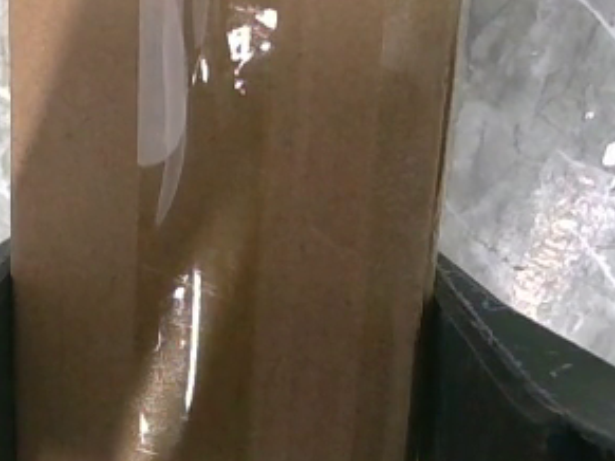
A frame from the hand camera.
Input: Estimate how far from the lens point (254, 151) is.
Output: Its depth is about 10.9 cm.
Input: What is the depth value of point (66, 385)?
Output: Roughly 12.1 cm.
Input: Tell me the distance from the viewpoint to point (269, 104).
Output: Its depth is about 10.8 cm.
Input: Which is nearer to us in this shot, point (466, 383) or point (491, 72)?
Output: Point (466, 383) is nearer.
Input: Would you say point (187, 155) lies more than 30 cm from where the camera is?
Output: nope
